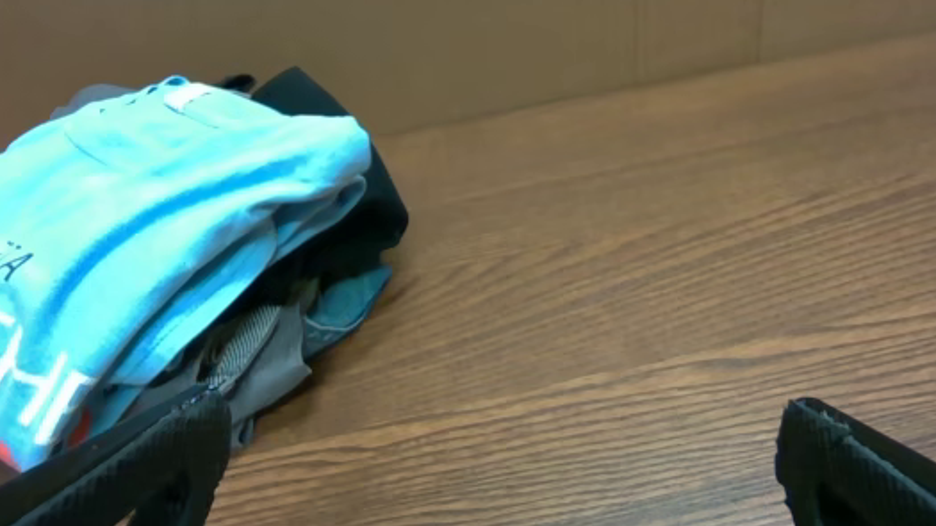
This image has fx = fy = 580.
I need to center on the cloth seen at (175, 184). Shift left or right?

The cloth seen at (175, 184)? left.

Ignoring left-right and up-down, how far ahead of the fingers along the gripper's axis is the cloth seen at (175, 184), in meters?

Approximately 0.169 meters.

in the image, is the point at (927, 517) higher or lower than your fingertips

The point at (927, 517) is lower in the image.

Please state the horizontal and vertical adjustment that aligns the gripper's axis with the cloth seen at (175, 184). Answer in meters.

Move 0.150 meters to the left and 0.031 meters down.

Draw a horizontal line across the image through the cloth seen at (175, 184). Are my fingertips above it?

No.

